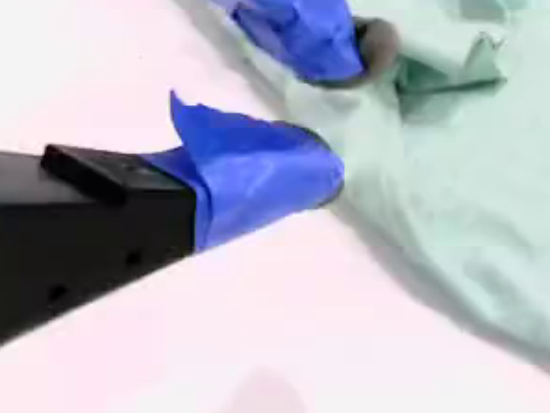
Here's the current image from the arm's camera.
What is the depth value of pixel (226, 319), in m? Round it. 0.17 meters.
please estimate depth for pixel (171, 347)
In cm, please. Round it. 17 centimeters.
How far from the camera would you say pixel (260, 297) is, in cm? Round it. 17 centimeters.
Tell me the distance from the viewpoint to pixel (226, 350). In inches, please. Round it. 6 inches.
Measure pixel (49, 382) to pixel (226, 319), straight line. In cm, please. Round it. 3 centimeters.
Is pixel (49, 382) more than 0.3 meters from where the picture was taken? Nope.
